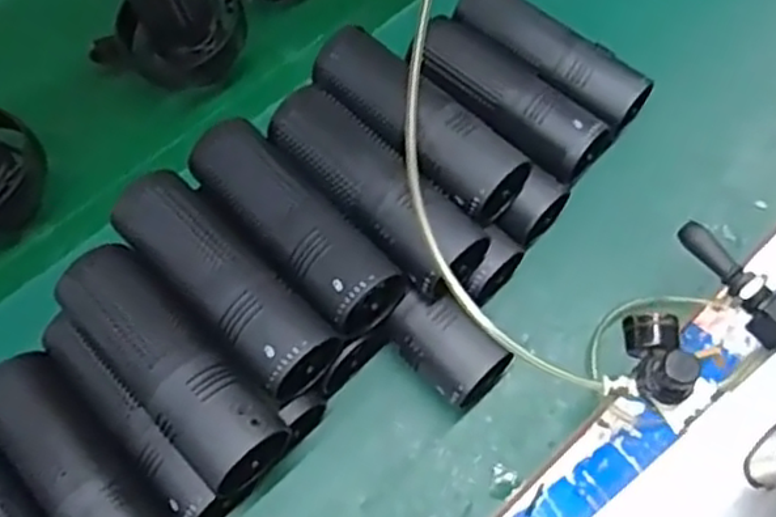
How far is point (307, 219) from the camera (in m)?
0.481
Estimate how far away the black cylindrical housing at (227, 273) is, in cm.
48.9
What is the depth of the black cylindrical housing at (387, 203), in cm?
51.6
